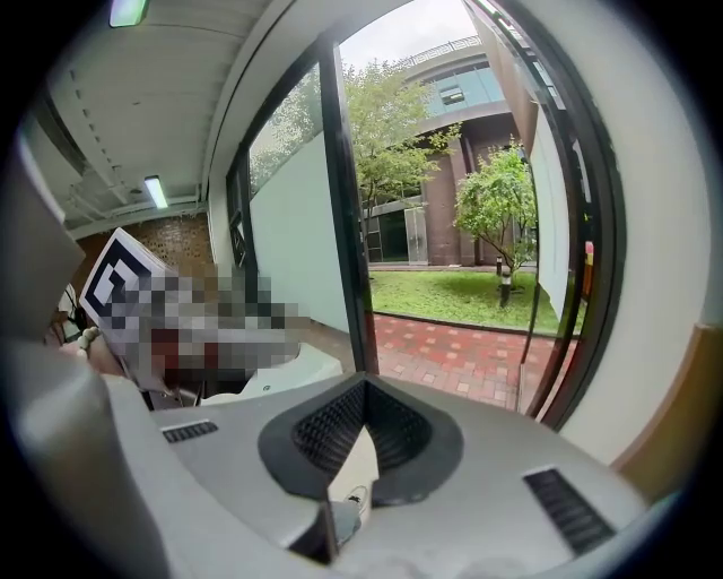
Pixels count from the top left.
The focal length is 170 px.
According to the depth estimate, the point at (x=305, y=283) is 1.10 m from the camera.
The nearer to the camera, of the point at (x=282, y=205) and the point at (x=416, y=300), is the point at (x=282, y=205).
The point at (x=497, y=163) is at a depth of 2.15 m.
